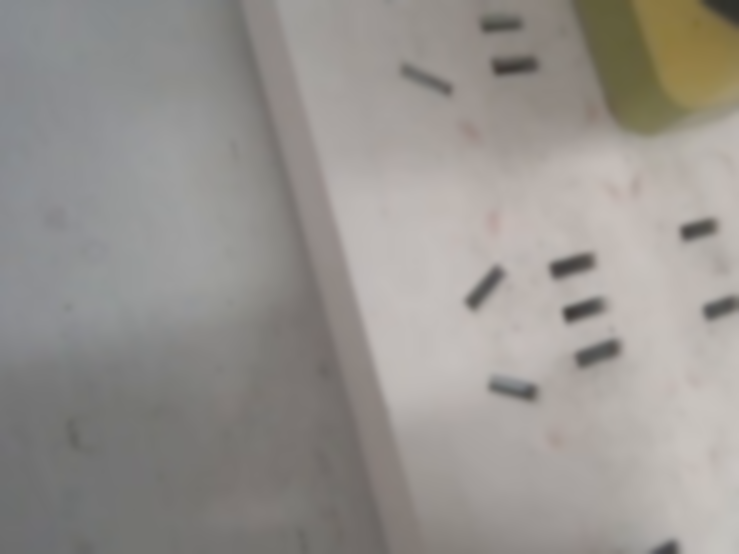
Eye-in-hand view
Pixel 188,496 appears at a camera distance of 0.104 m.
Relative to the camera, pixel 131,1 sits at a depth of 0.115 m.
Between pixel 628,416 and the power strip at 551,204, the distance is 0.032 m.
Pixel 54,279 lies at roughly 0.106 m from the camera.
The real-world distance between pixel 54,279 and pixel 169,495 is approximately 0.033 m.
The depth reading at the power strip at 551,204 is 0.097 m.
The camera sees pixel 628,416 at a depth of 0.095 m.
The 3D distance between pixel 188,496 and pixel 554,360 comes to 0.055 m.
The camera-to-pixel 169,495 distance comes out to 0.103 m.
